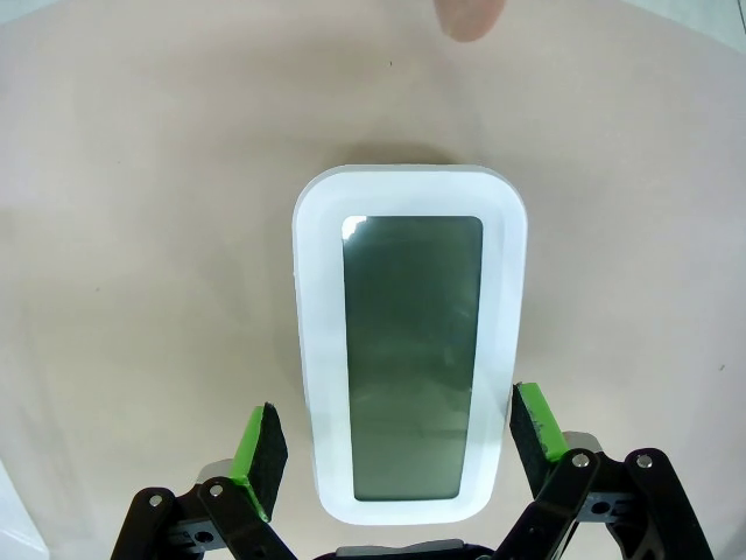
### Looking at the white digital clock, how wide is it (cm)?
6.8

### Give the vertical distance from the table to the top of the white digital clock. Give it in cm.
4.7

